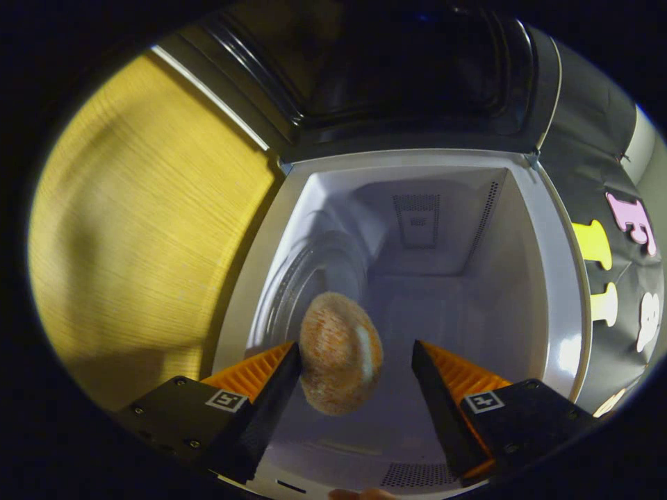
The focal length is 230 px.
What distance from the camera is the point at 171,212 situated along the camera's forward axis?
11.0cm

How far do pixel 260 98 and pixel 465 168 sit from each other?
0.158 m

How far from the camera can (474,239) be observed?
0.212 meters

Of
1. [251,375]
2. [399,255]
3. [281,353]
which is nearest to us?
[251,375]

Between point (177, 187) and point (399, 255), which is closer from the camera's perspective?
point (177, 187)

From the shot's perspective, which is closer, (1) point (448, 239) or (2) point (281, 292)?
(2) point (281, 292)

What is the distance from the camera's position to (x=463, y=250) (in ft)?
0.781

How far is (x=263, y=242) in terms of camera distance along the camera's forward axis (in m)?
0.149

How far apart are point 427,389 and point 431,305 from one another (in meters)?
0.226

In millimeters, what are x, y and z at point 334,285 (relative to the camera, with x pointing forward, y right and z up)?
(204, 1, -38)

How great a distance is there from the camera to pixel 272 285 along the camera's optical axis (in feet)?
0.450

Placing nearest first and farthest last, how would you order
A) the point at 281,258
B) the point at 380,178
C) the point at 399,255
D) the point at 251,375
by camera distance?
the point at 251,375 → the point at 281,258 → the point at 380,178 → the point at 399,255

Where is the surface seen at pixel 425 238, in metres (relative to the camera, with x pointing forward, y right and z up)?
(0.240, 0.106, 0.015)

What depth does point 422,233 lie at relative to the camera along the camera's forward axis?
0.765ft

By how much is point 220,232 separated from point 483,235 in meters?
0.248

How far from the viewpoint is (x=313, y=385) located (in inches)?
4.41

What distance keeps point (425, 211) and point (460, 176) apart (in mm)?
61

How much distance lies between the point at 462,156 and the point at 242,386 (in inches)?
8.34

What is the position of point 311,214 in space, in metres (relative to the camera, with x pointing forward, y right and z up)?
(0.174, -0.018, 0.032)

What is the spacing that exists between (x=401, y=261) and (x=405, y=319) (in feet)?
0.331

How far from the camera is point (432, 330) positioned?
0.914 feet

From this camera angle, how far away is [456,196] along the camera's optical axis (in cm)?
16.5

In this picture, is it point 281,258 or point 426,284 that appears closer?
point 281,258
